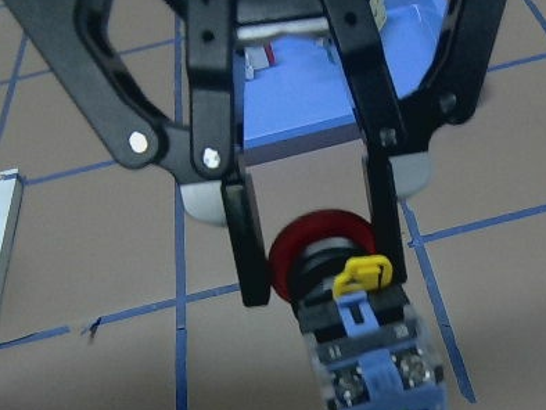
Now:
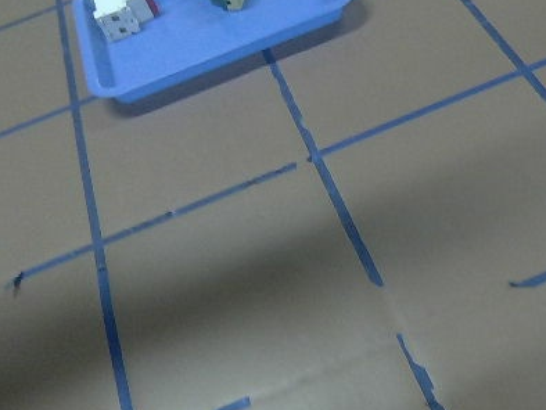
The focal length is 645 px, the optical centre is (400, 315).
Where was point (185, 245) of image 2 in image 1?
[269, 319]
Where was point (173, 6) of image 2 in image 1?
[290, 57]
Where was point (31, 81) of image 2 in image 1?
hidden
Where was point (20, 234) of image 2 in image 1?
[103, 276]
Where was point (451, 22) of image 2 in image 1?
out of view
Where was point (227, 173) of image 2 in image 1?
hidden
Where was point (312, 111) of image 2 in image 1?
[419, 192]
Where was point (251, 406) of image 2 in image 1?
out of view
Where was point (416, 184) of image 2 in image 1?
[522, 293]
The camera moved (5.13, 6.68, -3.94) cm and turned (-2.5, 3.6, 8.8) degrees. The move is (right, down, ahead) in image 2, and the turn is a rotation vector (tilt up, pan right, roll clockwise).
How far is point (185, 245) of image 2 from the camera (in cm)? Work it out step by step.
Same point in image 1: (269, 319)
Lens distortion: small
Corrected for the turn = (269, 319) rotated by (2.5, -3.6, -8.8) degrees = (226, 314)
Parallax in y = 314 - 245 = 69 px
Pixels from centre = 314 - 315 = -1 px
Depth = (focal length * move down - pixels from centre * move ahead) / parallax = (645 * 6.68 - (-1) * (-3.94)) / 69 = (4308.6 - 3.94) / 69 = 4304.66 / 69 = 62.4 cm
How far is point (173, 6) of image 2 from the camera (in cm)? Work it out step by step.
Same point in image 1: (290, 57)
Lens distortion: small
Corrected for the turn = (290, 57) rotated by (2.5, -3.6, -8.8) degrees = (204, 44)
Parallax in y = 44 - 6 = 38 px
Pixels from centre = 44 - 315 = -271 px
Depth = (focal length * move down - pixels from centre * move ahead) / parallax = (645 * 6.68 - (-271) * (-3.94)) / 38 = (4308.6 - 1067.74) / 38 = 3240.86 / 38 = 85.3 cm
